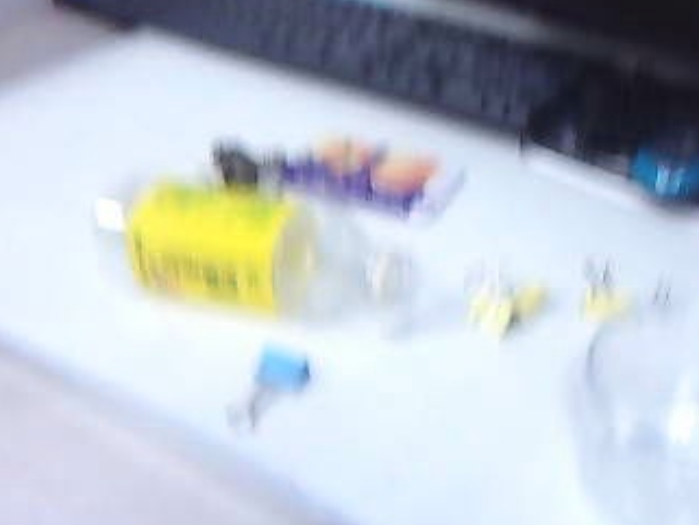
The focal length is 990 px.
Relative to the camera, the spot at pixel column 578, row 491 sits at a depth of 44 centimeters.
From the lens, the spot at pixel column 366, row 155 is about 69 centimeters away.
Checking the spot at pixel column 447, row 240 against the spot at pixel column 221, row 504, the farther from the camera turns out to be the spot at pixel column 447, row 240.
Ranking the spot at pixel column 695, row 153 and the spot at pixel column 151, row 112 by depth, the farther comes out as the spot at pixel column 151, row 112.
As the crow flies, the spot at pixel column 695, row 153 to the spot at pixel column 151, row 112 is 39 centimeters.
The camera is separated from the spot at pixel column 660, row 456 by 44 centimeters.
